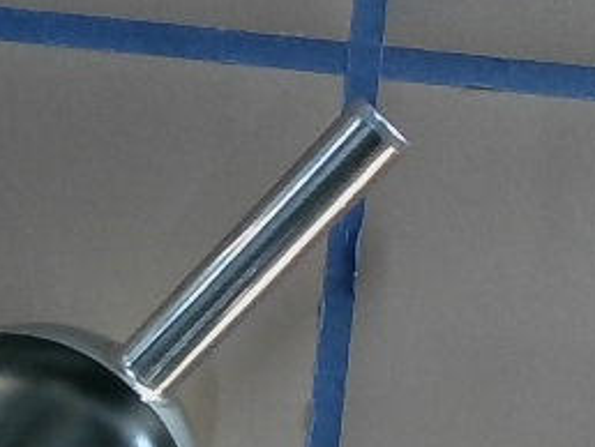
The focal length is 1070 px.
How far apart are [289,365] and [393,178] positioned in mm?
66

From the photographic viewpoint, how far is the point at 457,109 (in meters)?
0.327

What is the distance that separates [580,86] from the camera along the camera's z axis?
326 millimetres

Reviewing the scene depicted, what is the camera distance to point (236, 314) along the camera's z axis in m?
0.281

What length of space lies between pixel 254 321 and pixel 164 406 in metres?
0.051

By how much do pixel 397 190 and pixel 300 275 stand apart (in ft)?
0.130

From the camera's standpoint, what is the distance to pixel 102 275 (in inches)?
12.93

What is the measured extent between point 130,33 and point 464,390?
0.149 m

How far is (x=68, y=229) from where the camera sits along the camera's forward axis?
32.8cm

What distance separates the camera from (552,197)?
1.071 ft

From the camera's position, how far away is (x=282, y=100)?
32.7 cm

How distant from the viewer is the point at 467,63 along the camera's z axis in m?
0.326

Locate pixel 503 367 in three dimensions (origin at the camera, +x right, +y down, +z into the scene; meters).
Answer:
(0.064, 0.045, 0.327)

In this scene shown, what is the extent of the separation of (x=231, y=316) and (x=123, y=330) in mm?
60

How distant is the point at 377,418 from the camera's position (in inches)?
12.89

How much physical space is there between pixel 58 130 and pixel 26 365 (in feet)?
0.253

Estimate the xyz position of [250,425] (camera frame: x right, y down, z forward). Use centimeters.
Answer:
(-1.5, 6.3, 32.8)

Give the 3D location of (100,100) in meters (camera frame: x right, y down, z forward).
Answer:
(-0.060, -0.037, 0.327)
